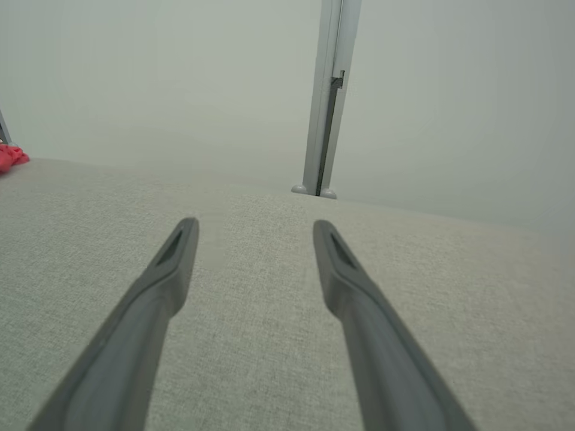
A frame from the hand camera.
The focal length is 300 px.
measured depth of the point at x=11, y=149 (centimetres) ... 45.5
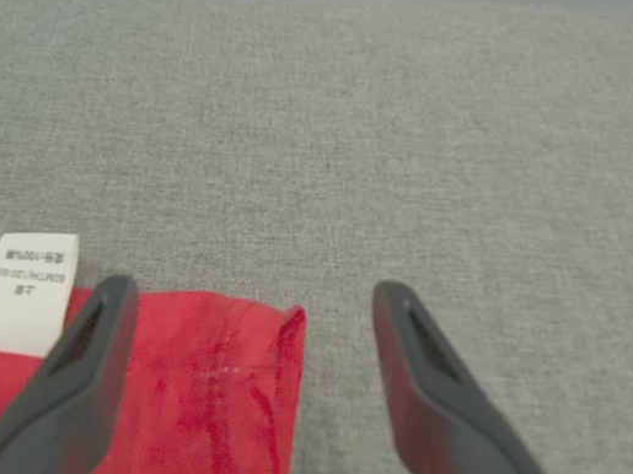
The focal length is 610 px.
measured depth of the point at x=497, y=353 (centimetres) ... 16.4
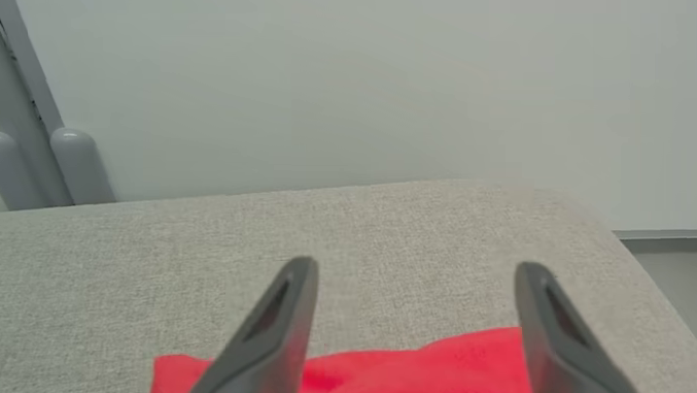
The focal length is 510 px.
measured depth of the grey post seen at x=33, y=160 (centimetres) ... 58.5
